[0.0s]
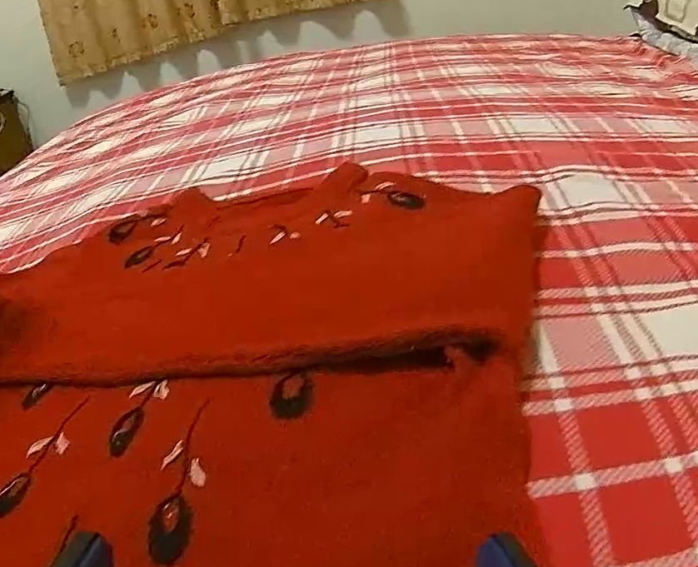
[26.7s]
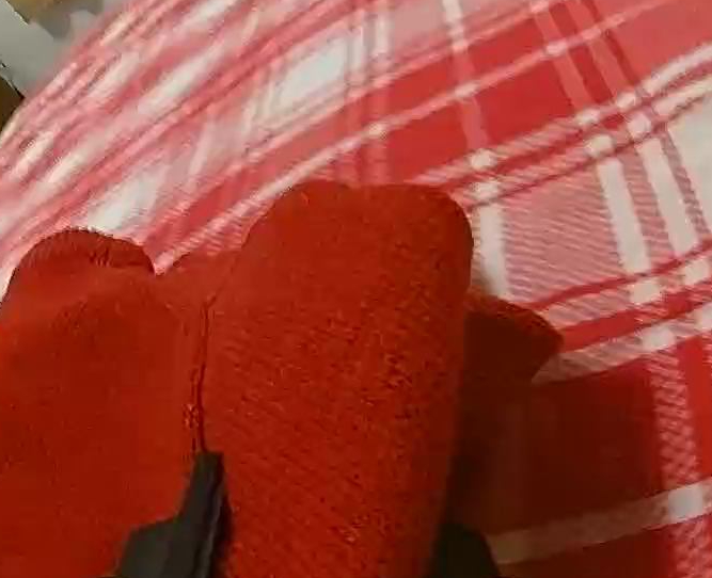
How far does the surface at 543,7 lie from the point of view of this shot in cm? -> about 22.9 cm
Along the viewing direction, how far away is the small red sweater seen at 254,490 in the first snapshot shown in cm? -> about 17.0 cm
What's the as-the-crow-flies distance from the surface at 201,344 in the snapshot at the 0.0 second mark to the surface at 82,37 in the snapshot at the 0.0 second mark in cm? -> about 223.7 cm
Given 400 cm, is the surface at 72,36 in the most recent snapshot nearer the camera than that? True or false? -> true
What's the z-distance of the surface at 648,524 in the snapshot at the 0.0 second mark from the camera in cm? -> about 13.6 cm
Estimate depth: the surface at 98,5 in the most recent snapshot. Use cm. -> about 194.9 cm
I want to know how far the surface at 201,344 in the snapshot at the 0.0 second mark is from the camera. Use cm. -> about 24.9 cm
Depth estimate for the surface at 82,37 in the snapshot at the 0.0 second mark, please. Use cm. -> about 185.0 cm
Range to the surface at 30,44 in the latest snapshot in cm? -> about 205.0 cm
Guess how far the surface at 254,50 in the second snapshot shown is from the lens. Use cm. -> about 40.0 cm
